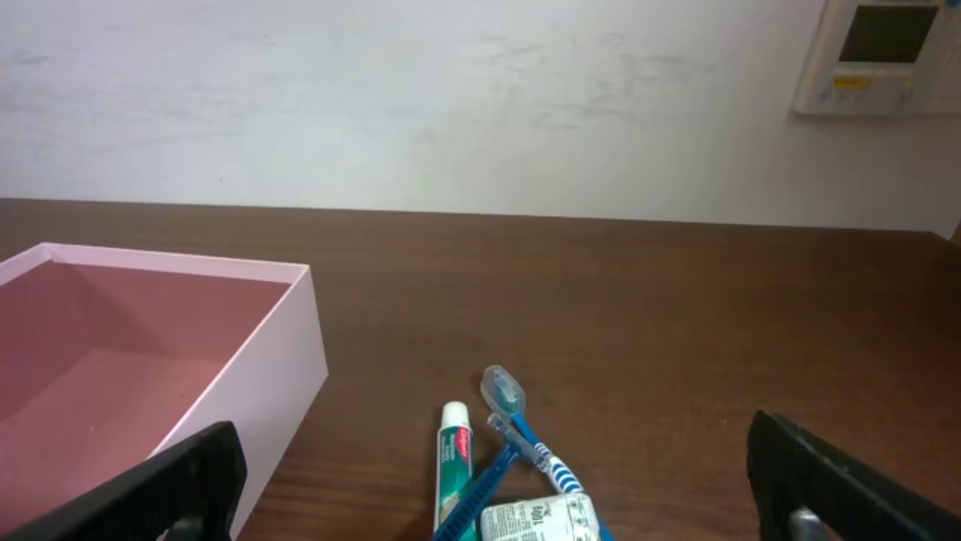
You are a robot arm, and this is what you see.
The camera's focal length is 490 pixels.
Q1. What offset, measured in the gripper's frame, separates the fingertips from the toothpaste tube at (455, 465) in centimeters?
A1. left: 1.2, down: 13.8, forward: 12.6

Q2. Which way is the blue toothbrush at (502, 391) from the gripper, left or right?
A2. right

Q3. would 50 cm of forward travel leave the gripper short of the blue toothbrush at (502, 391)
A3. no

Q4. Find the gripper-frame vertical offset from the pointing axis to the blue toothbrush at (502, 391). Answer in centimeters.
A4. down: 13.6

